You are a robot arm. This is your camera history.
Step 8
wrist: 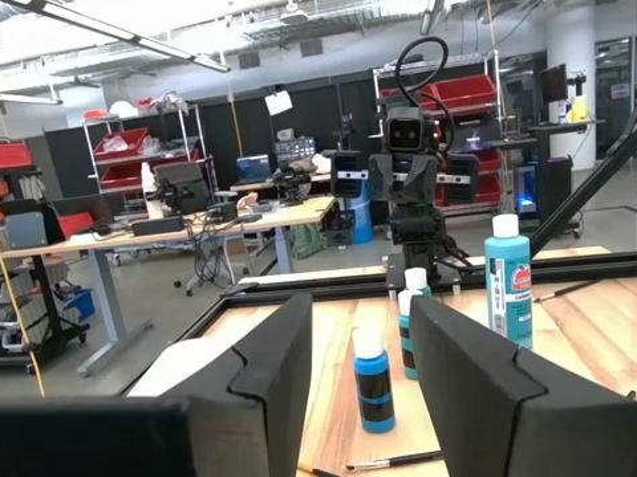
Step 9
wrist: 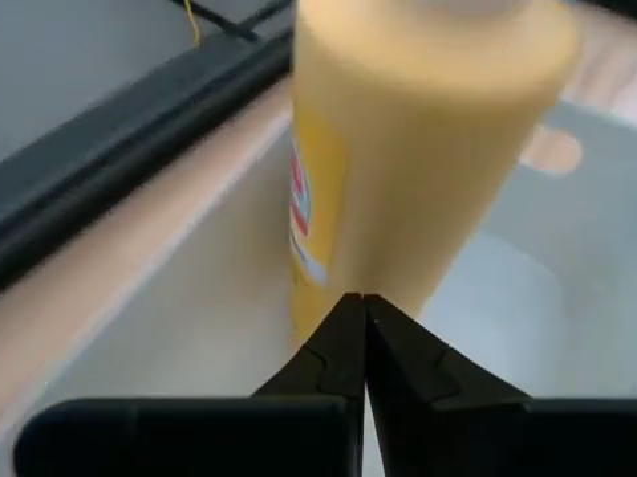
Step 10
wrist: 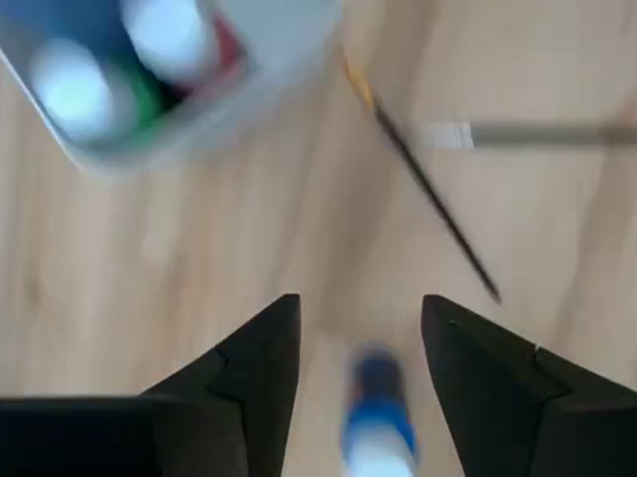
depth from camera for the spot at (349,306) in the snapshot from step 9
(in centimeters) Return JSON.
{"estimate_cm": 10}
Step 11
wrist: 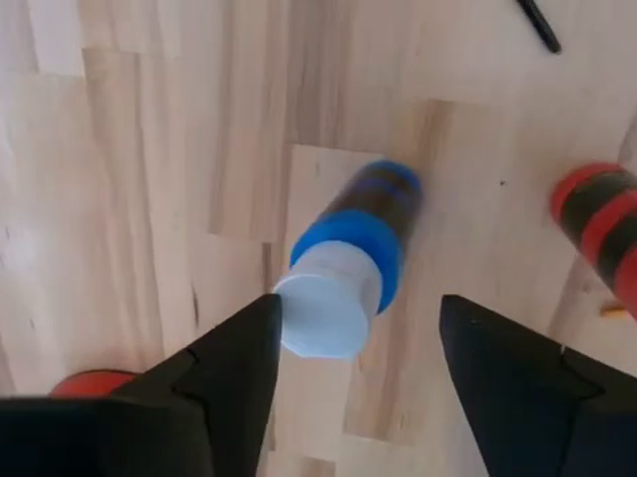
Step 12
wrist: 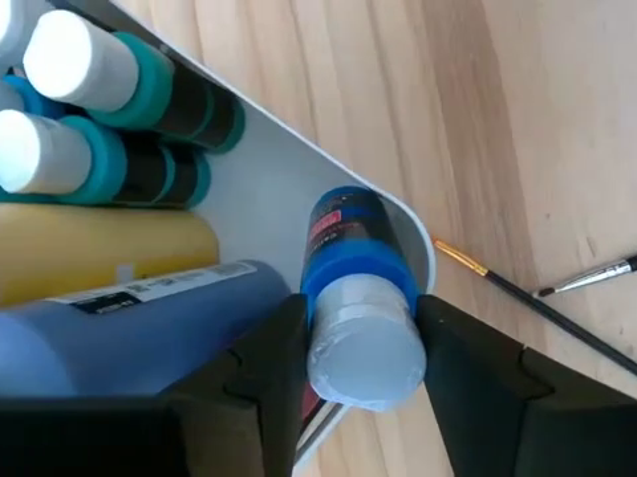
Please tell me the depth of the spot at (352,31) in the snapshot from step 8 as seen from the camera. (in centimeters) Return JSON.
{"estimate_cm": 490}
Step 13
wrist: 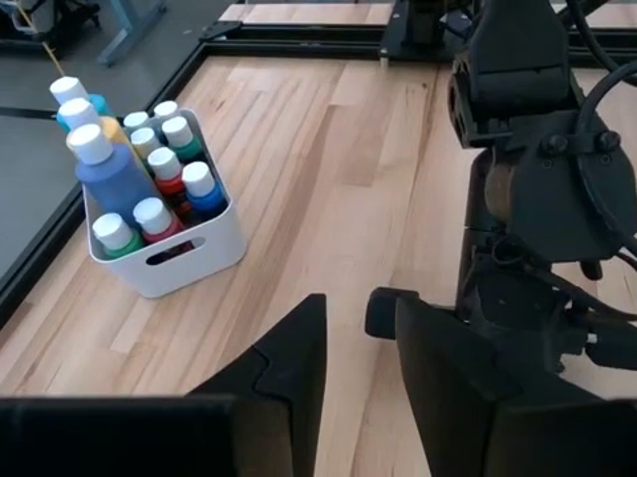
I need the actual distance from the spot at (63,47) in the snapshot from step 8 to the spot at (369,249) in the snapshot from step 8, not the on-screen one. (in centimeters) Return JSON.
{"estimate_cm": 380}
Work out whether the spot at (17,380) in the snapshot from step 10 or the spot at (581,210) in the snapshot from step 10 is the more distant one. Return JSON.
{"estimate": "spot at (17,380) in the snapshot from step 10"}
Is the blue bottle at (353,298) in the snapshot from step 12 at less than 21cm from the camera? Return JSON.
{"estimate": true}
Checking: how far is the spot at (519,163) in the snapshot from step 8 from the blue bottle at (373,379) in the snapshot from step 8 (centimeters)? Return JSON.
{"estimate_cm": 424}
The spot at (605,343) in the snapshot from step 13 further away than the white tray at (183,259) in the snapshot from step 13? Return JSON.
{"estimate": false}
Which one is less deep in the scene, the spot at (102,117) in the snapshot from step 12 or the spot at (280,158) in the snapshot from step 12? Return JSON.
{"estimate": "spot at (102,117) in the snapshot from step 12"}
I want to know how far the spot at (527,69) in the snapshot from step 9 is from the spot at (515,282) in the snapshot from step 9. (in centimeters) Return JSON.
{"estimate_cm": 16}
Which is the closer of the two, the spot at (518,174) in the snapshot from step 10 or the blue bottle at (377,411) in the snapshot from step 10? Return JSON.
{"estimate": "blue bottle at (377,411) in the snapshot from step 10"}
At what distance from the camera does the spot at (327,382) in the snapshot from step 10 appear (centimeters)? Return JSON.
{"estimate_cm": 26}
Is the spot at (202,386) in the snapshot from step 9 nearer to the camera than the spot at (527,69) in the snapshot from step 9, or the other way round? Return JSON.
{"estimate": "spot at (527,69) in the snapshot from step 9"}
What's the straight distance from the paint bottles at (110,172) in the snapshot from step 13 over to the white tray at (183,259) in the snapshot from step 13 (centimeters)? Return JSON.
{"estimate_cm": 10}
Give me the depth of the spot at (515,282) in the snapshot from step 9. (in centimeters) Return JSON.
{"estimate_cm": 20}
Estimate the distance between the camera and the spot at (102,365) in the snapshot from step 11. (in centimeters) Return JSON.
{"estimate_cm": 27}
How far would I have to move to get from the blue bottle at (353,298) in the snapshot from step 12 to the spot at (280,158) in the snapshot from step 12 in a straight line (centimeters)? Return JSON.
{"estimate_cm": 13}
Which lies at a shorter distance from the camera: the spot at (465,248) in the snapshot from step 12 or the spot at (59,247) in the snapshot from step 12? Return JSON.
{"estimate": "spot at (59,247) in the snapshot from step 12"}
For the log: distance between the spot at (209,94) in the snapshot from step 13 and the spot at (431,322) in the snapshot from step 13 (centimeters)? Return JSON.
{"estimate_cm": 66}
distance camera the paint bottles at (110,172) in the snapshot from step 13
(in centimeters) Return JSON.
{"estimate_cm": 37}
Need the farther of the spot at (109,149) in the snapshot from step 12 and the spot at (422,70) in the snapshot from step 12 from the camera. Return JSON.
{"estimate": "spot at (422,70) in the snapshot from step 12"}
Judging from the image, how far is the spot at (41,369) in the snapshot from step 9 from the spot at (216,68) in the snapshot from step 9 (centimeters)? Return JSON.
{"estimate_cm": 18}
